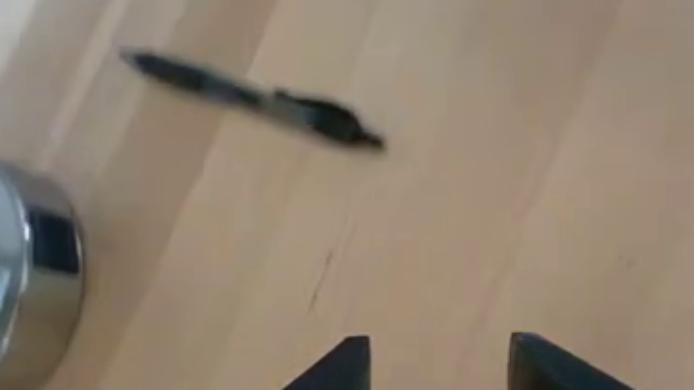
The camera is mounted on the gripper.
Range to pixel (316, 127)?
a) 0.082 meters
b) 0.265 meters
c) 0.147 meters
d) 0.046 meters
b)
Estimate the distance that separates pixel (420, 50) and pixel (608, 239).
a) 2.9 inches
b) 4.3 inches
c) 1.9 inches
b)
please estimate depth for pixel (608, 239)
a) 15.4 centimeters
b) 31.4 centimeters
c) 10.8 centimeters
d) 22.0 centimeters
d)
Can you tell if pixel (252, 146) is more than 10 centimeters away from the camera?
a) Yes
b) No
a)
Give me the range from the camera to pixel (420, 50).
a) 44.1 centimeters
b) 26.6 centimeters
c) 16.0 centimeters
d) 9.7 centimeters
b)
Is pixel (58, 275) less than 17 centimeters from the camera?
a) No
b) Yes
a)
